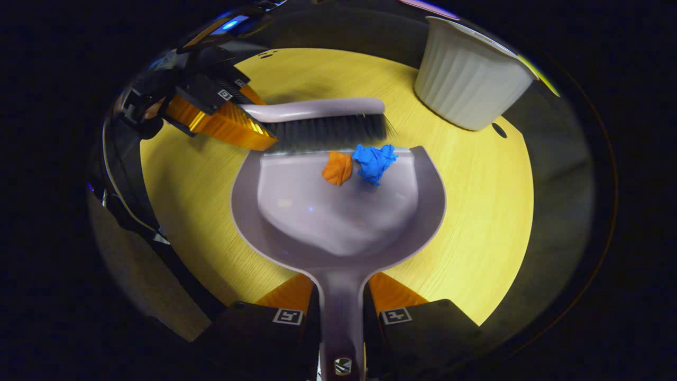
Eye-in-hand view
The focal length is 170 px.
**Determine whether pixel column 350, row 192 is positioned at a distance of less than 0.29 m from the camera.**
yes

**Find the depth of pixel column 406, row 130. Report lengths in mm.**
250 mm

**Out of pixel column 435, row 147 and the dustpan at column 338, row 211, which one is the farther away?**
pixel column 435, row 147

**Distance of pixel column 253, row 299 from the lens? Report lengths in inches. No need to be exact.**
6 in

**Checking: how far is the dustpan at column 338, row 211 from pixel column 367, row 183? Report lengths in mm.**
50 mm

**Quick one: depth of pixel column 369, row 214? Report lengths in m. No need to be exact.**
0.18 m

